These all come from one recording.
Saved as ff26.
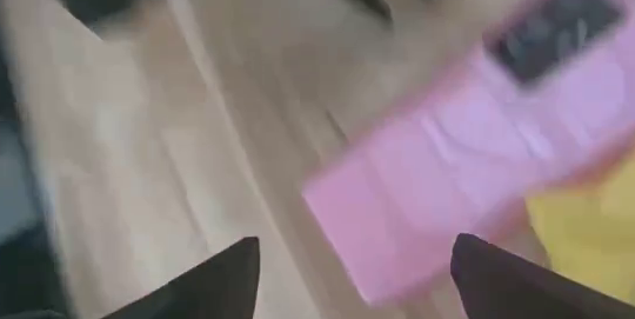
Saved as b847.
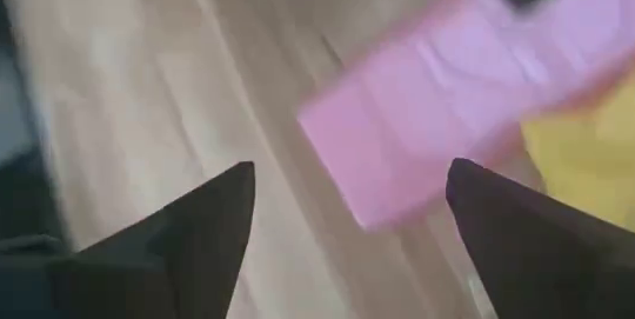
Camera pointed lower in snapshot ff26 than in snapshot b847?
No.
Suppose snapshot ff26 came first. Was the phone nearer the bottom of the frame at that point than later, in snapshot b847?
Yes.
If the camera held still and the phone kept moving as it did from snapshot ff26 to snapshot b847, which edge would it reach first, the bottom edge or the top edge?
The top edge.
